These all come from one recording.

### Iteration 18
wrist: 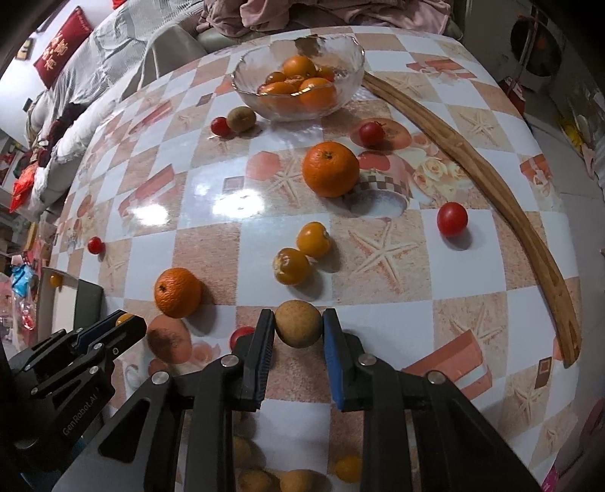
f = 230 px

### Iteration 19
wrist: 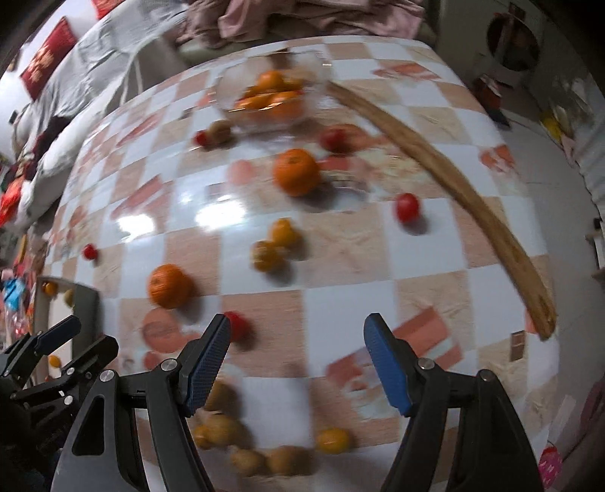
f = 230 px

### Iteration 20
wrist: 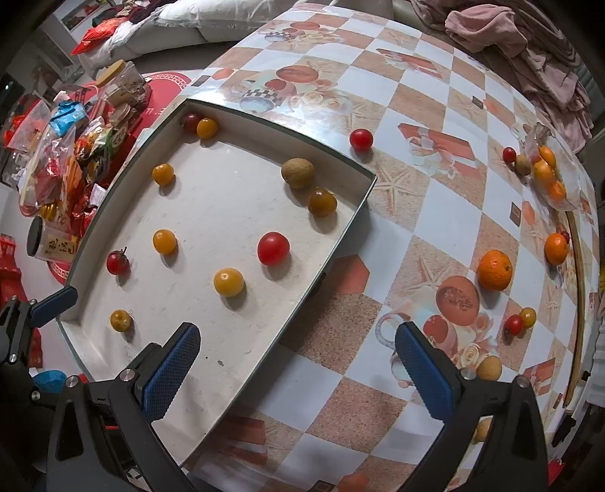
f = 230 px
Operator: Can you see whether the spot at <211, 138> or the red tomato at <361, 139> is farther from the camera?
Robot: spot at <211, 138>
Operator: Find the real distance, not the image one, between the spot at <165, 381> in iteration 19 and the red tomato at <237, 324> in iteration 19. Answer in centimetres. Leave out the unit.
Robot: 9
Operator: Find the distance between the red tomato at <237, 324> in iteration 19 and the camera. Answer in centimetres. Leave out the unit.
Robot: 15
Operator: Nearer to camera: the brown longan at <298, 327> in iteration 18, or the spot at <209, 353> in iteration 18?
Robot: brown longan at <298, 327> in iteration 18
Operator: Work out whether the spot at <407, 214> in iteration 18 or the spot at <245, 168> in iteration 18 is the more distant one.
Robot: spot at <245, 168> in iteration 18
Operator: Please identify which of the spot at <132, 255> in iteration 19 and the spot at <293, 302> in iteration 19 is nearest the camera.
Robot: spot at <293, 302> in iteration 19
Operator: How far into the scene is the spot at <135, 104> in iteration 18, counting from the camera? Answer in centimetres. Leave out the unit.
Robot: 30
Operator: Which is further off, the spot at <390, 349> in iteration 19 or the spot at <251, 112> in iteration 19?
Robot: spot at <251, 112> in iteration 19
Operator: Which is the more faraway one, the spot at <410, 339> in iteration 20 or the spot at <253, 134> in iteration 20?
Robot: spot at <253, 134> in iteration 20
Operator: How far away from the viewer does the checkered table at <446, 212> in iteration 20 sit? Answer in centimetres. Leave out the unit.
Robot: 18
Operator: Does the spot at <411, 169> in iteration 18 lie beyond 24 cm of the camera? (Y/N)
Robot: N
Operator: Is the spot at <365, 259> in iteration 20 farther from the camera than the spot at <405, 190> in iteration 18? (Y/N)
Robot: Y
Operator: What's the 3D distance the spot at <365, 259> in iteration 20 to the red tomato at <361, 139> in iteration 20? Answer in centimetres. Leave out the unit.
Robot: 10
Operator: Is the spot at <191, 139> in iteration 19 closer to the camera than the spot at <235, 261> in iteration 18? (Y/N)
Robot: N
